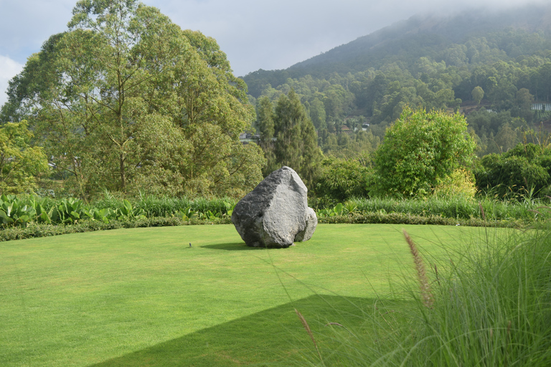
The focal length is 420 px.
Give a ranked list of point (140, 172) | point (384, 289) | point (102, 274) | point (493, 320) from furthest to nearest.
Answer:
point (140, 172) > point (102, 274) > point (384, 289) > point (493, 320)

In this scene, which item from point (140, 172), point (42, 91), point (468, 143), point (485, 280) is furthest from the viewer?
point (42, 91)

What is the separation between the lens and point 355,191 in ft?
85.2

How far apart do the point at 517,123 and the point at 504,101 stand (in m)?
14.4

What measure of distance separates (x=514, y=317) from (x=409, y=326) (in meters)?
0.42

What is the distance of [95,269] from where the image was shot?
19.2 ft

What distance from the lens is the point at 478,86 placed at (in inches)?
3137

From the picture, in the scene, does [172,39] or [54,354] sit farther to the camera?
[172,39]

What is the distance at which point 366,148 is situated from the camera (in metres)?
63.3

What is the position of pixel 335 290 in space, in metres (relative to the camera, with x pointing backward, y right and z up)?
(-4.37, 0.63, -1.13)

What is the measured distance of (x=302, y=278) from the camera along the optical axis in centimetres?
493

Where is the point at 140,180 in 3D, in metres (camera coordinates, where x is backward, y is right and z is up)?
(-19.55, -6.31, 0.12)

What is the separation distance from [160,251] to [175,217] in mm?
4947

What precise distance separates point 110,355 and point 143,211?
10.1 metres

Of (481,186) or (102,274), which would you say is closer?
(102,274)

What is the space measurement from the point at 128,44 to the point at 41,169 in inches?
326

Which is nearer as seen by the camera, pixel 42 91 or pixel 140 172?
pixel 140 172

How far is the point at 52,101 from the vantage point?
22578 mm

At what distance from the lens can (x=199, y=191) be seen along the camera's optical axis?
21.9 meters

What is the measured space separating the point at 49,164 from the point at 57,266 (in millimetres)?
20327

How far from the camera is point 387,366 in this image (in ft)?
4.58

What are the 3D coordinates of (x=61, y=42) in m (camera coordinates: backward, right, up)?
(-22.03, -11.33, 7.46)

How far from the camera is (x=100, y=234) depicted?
31.7 ft
